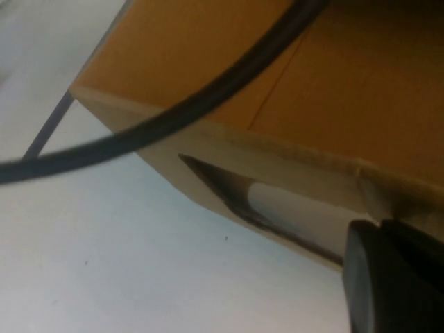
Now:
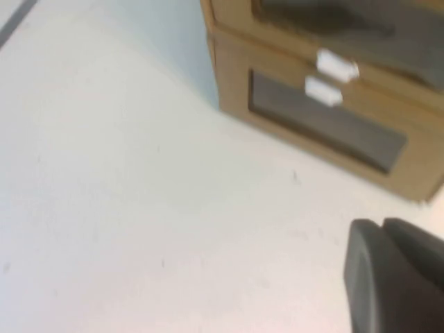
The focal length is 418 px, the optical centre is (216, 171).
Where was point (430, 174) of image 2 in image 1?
out of view
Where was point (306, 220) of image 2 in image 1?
out of view
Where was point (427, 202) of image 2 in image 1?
out of view
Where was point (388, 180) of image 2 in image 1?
out of view
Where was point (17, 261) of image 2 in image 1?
out of view
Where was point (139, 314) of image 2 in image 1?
out of view
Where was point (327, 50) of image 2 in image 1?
out of view
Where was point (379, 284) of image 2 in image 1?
on the gripper
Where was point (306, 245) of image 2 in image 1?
out of view
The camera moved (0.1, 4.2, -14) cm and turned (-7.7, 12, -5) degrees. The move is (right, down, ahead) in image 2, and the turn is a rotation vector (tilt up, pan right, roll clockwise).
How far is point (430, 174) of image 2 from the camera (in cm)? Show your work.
Same point in image 1: out of view, so can't triangulate
Depth by eye ≈ 41.4 cm
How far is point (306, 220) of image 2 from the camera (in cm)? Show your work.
Same point in image 1: out of view, so can't triangulate
Depth by eye ≈ 48.7 cm
